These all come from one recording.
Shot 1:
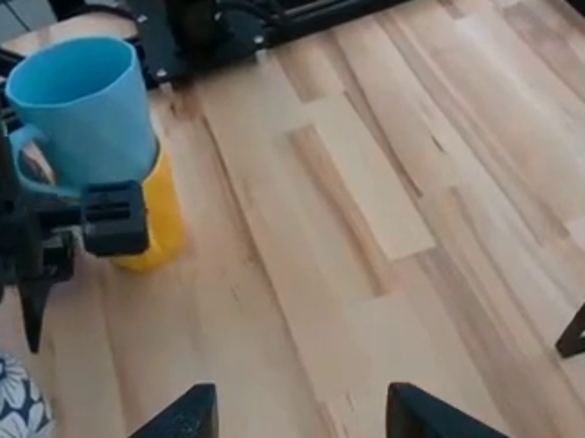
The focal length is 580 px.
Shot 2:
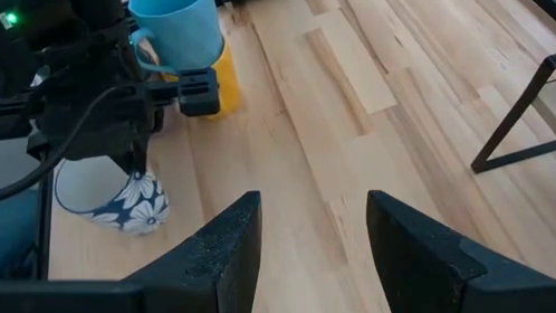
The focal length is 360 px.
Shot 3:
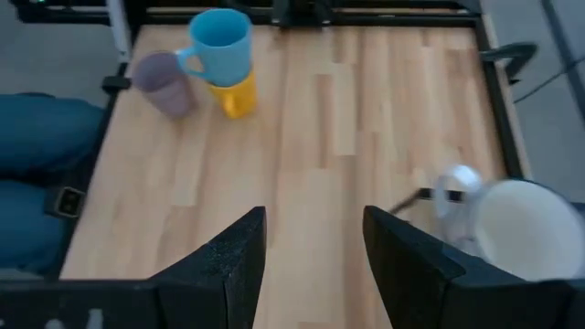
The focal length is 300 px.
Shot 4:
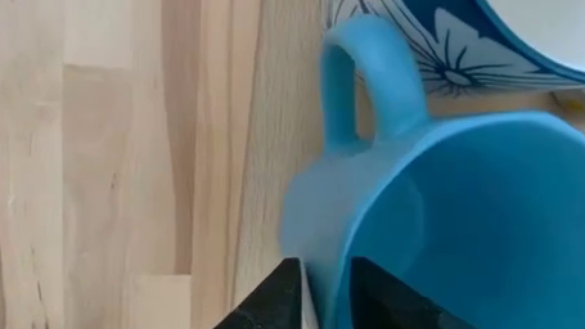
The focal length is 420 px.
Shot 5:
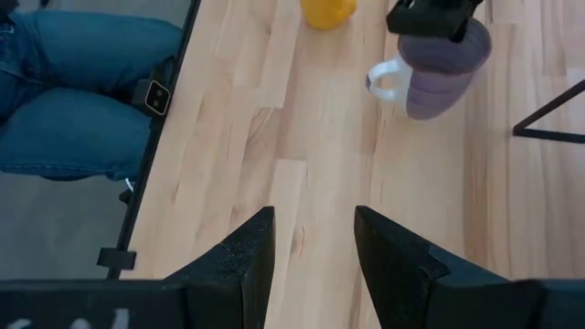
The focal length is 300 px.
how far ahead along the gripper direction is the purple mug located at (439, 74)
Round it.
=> Close to 20 centimetres.
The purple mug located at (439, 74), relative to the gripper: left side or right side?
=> Right!
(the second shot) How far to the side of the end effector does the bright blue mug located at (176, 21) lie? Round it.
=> Best guess: 12 centimetres to the left.
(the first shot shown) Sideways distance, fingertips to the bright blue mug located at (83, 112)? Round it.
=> Just about 12 centimetres to the left.
